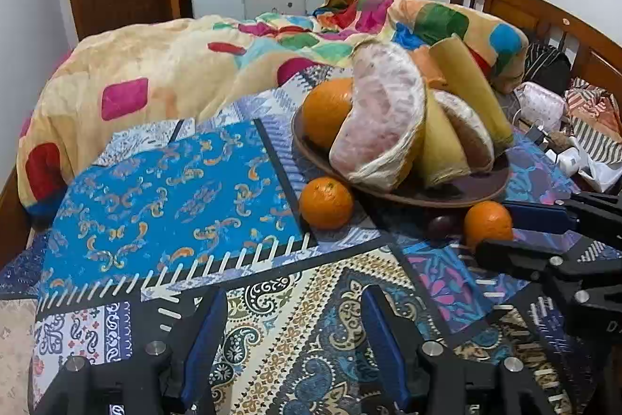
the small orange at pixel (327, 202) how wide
3.2 cm
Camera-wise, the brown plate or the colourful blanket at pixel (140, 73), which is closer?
the brown plate
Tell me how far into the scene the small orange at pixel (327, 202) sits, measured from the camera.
16.7 cm
